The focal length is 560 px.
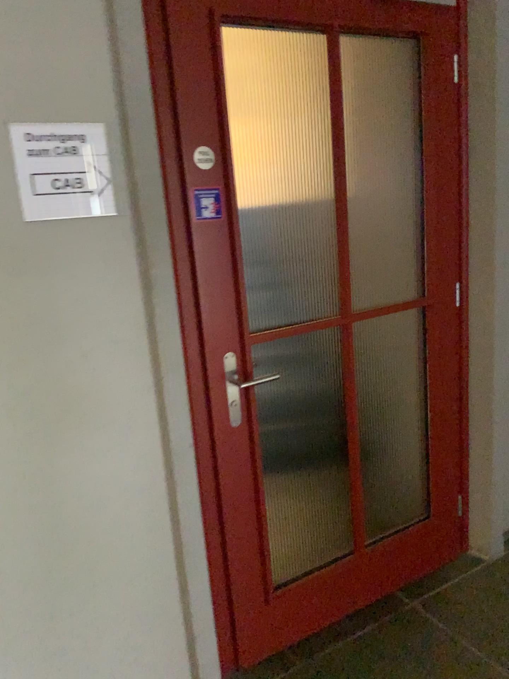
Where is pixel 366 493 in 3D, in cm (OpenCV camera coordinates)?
(52, 75, 260)

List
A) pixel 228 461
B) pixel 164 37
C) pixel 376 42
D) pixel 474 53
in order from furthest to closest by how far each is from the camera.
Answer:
pixel 376 42, pixel 474 53, pixel 228 461, pixel 164 37

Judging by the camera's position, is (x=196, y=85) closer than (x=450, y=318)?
Yes

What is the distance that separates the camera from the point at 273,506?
183 cm

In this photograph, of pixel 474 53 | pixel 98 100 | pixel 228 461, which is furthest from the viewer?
pixel 474 53

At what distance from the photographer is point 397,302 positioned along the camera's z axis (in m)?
2.27

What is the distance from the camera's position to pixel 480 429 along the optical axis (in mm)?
2230

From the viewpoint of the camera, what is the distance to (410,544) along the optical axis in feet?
7.21

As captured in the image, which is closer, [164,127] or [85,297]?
[85,297]

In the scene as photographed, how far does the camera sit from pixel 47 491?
1.39m

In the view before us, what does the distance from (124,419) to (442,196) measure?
53.0 inches

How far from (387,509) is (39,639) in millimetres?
1639

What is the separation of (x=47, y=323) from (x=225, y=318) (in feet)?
1.64

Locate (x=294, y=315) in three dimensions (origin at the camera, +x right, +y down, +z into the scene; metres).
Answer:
(0.13, -0.05, 1.77)

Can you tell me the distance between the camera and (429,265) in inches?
80.7

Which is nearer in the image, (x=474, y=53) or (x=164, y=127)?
(x=164, y=127)

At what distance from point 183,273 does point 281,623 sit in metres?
1.24

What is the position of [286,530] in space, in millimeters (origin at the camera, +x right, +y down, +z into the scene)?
(110, 661, 1870)

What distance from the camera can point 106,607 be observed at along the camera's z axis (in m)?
1.52

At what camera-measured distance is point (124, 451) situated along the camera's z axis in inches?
58.3

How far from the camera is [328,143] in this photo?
175 centimetres

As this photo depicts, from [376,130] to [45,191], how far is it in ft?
4.69

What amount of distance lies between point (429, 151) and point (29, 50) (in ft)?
4.24
